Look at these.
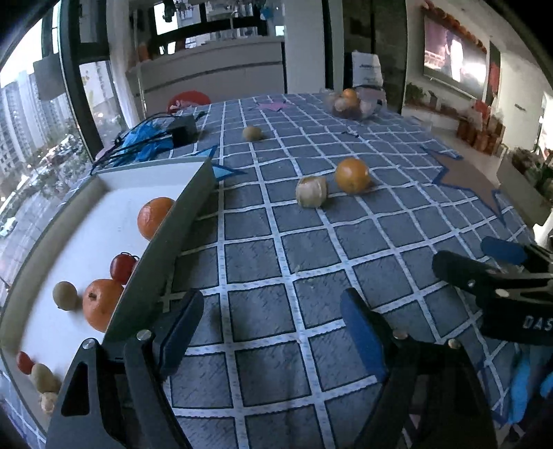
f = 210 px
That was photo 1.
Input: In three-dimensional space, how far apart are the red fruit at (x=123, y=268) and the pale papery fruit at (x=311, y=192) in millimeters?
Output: 159 millimetres.
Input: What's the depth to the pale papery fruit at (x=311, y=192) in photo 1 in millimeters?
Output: 170 millimetres.
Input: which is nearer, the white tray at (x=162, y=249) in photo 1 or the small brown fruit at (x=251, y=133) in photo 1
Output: The white tray.
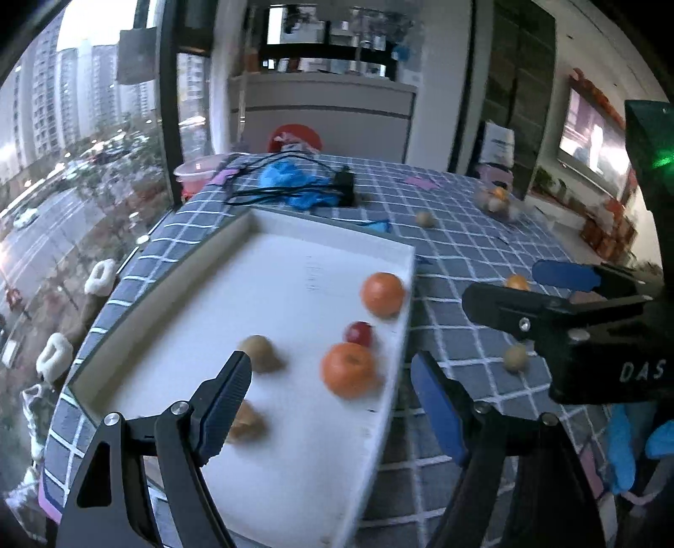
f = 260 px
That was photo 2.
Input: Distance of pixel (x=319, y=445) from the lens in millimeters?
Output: 142 millimetres.
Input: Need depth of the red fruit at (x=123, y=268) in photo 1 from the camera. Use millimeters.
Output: 127 millimetres.
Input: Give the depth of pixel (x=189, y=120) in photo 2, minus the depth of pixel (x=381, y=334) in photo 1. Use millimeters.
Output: 1125 millimetres.
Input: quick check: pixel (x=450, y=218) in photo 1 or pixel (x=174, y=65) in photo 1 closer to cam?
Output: Pixel (x=450, y=218) in photo 1.
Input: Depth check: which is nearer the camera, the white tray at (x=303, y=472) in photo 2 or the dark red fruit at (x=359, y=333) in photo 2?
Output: The white tray.
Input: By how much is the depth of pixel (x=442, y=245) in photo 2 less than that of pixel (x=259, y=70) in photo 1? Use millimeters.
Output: 848 millimetres.
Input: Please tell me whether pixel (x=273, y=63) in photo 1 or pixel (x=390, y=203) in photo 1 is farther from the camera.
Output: Pixel (x=273, y=63) in photo 1.
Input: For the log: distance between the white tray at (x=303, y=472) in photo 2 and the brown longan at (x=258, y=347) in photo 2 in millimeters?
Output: 89 millimetres.
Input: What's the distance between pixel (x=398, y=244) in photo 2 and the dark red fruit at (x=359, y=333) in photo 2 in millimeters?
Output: 128 millimetres.
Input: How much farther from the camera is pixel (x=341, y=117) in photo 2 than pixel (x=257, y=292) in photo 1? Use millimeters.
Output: 1197 millimetres.
